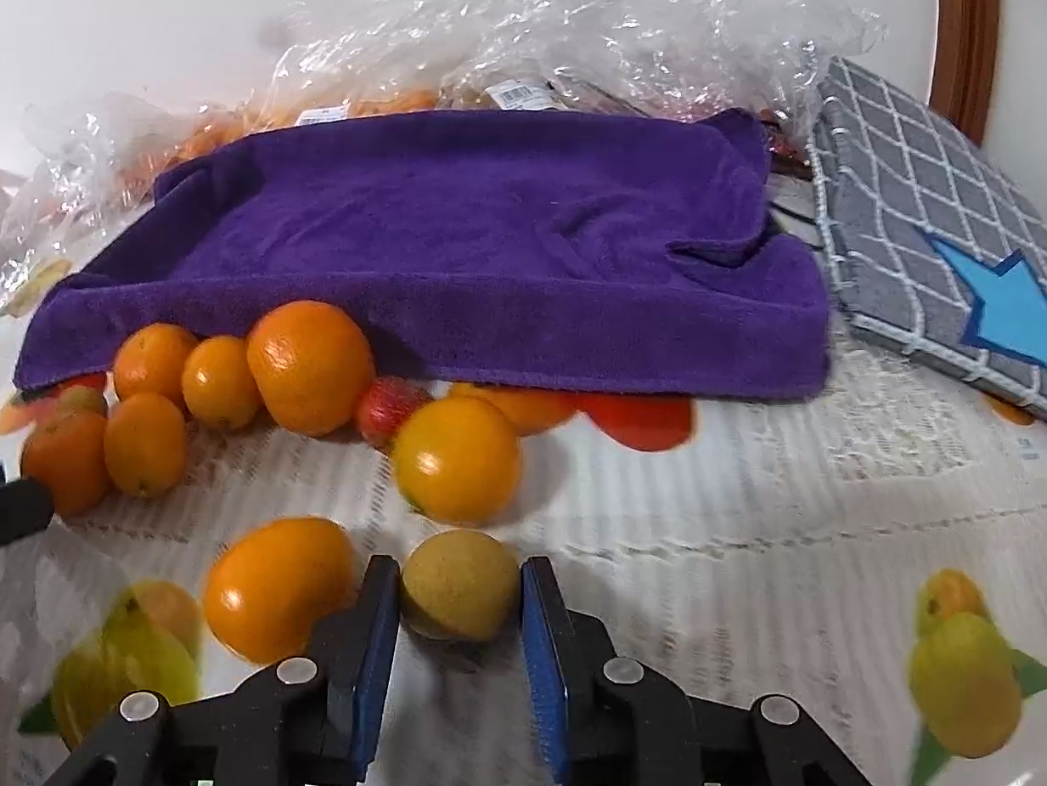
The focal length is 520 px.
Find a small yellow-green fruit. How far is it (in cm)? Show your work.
Position in the image: (460, 596)
Edges: (402, 587), (519, 587)
Span in pixels = 519 - 402 = 117 px
Real span ~ 2.5 cm
Depth = focal length * real span / span in pixels = 520 * 2.5 / 117 = 11.1 cm
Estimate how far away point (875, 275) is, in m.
0.168
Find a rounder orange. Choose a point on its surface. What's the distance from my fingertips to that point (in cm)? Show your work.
Where the fingertips would meet: pixel (463, 583), depth ~ 12.9 cm
Rounder orange: pixel (456, 460), depth ~ 12.8 cm
Forward = object depth - fingertip depth = 12.8 - 12.9 = -0.1 cm
Right of the fingertips ~ -0.2 cm
Down from the fingertips ~ -3.1 cm
Distance = sqrt(forward**2 + right**2 + down**2) = sqrt((-0.1)**2 + (-0.2)**2 + (-3.1)**2) = 3.1 cm
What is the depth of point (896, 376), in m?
0.159
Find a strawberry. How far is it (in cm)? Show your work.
Position in the image: (392, 407)
Edges: (361, 436), (409, 382)
Span in pixels = sqrt((409 - 361)**2 + (436 - 382)**2) = 72 px
Real span ~ 2.1 cm
Depth = focal length * real span / span in pixels = 520 * 2.1 / 72 = 15.2 cm
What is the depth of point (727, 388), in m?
0.153
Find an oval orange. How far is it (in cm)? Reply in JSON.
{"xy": [278, 598], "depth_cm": 10.7}
